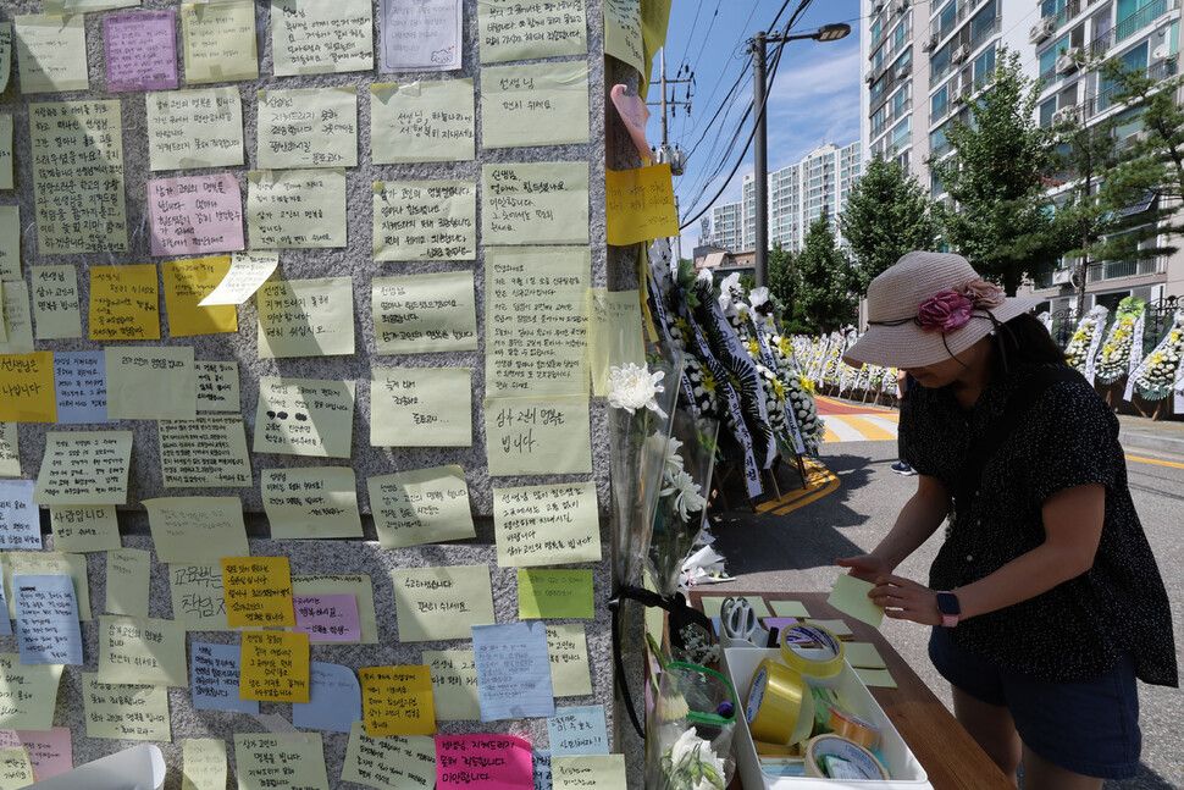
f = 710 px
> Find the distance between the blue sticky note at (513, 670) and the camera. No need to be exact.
55 cm
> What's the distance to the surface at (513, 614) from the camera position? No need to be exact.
55 cm
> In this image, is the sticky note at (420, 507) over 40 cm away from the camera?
Yep
